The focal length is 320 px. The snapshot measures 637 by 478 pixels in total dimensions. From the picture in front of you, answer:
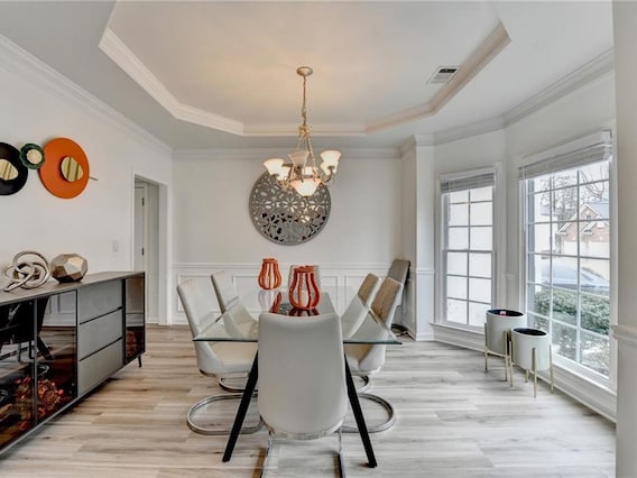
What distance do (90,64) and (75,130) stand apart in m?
0.73

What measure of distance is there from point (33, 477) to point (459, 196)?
14.5 feet

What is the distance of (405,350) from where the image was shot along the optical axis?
382cm

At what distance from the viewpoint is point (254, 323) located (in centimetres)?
240

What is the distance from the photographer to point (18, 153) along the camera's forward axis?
227 centimetres

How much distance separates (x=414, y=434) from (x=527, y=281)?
2.02 meters

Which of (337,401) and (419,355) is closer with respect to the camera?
(337,401)

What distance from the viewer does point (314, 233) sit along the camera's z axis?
4683 mm

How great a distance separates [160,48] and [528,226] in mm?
3618

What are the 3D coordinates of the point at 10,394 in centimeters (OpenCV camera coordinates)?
(-192, 97, 199)

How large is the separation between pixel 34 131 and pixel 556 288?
4.49 m

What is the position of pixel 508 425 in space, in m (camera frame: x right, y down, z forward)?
(1.33, 1.31, 2.28)

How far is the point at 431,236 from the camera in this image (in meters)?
4.23

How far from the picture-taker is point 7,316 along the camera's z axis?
6.43 feet

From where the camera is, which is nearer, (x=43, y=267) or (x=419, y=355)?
(x=43, y=267)

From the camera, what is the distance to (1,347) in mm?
1940

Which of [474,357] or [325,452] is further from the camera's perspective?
[474,357]

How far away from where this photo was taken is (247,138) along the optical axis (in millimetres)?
4206

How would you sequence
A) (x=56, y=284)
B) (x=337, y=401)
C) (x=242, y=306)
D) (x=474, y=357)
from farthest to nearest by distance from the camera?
1. (x=474, y=357)
2. (x=242, y=306)
3. (x=56, y=284)
4. (x=337, y=401)

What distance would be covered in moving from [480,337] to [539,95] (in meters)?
2.57

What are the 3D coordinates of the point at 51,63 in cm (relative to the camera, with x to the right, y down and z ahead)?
(-199, -130, 237)

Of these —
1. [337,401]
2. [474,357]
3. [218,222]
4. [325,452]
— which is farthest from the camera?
[218,222]

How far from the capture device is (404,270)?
435 centimetres
